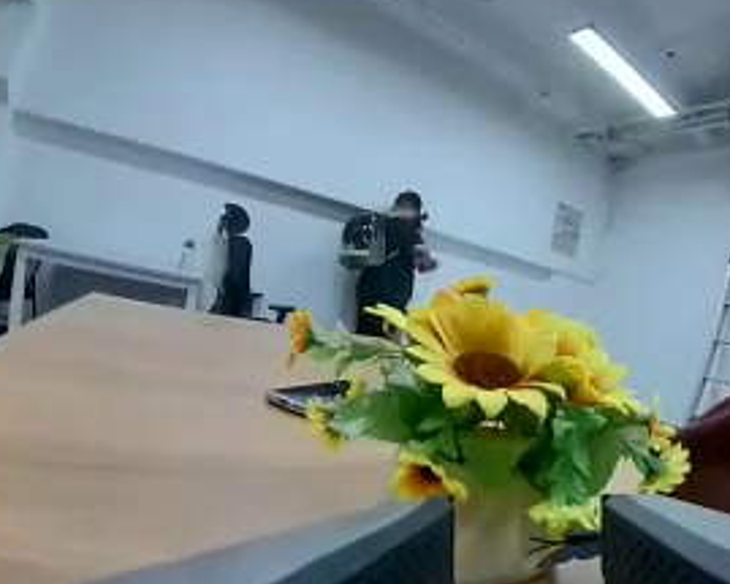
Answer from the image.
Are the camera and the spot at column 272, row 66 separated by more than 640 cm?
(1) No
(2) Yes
1
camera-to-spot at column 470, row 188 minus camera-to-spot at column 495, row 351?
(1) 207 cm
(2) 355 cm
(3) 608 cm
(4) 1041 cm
2
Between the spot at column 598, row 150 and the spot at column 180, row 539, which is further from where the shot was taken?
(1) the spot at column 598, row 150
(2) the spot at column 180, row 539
1
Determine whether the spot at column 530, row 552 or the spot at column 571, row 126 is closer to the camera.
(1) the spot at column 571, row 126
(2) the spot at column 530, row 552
2
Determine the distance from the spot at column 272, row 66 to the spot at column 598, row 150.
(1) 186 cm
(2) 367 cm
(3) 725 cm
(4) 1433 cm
2
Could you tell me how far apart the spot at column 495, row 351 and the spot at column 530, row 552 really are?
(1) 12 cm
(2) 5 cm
1
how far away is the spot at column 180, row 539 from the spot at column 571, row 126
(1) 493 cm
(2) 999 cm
1
